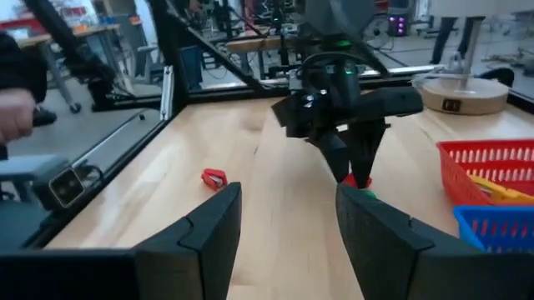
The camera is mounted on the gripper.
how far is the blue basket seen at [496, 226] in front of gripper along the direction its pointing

Roughly 8.6 centimetres.

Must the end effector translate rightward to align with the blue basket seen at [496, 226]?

Yes.

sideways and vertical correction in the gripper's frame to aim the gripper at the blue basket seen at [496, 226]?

17.8 centimetres right, 8.0 centimetres down.

